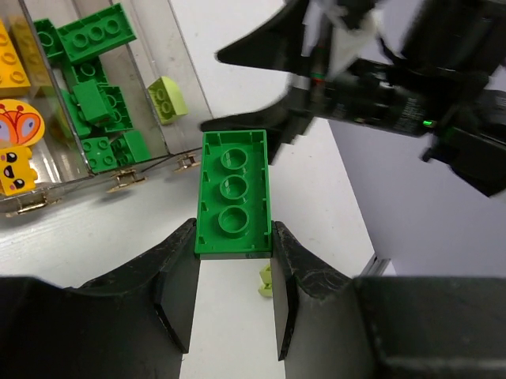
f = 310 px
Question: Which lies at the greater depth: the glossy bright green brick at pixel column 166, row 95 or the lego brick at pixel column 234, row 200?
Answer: My answer is the glossy bright green brick.

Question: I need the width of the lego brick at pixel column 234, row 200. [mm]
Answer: About 32 mm, judging by the image.

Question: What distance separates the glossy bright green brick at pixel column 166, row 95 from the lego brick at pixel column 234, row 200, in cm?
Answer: Roughly 26.9 cm.

